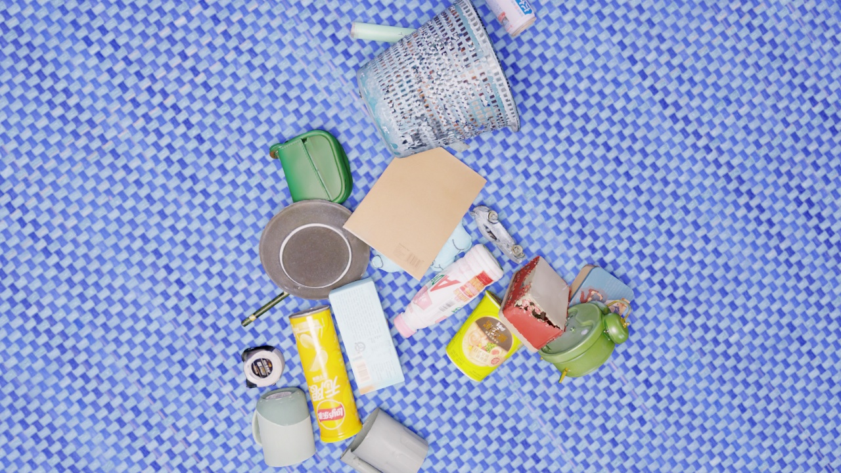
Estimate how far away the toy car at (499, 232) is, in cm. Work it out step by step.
Opposite edges: (477, 206), (519, 263)
Real size across the view ≈ 11.9 cm
Apparent size = √((519 - 477)² + (263 - 206)²) = 71 px
Focal length ≈ 600 px
Depth = focal length × real size / apparent size = 600 × 11.9 / 71 = 100.6 cm
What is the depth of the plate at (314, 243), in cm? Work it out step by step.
Opposite edges: (258, 249), (370, 249)
Real size across the view ≈ 18.0 cm
Apparent size = 370 - 258 = 112 px
Depth = focal length × real size / apparent size = 600 × 18.0 / 112 = 96.4 cm
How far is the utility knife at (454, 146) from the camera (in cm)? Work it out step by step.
Opposite edges: (359, 91), (468, 148)
Real size across the view ≈ 20.8 cm
Apparent size = √((468 - 359)² + (148 - 91)²) = 123 px
Depth = focal length × real size / apparent size = 600 × 20.8 / 123 = 101.5 cm
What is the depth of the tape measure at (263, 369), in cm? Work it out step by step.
Opposite edges: (243, 366), (284, 366)
Real size across the view ≈ 6.9 cm
Apparent size = 284 - 243 = 41 px
Depth = focal length × real size / apparent size = 600 × 6.9 / 41 = 101.0 cm
